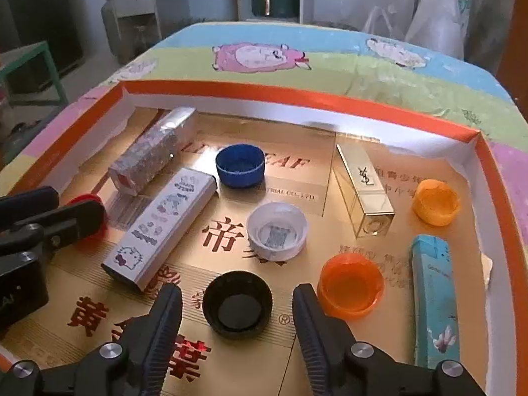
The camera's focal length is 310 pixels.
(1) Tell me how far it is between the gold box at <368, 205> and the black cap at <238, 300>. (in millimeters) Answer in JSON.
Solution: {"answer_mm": 80}
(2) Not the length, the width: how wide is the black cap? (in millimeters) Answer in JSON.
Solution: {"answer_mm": 30}
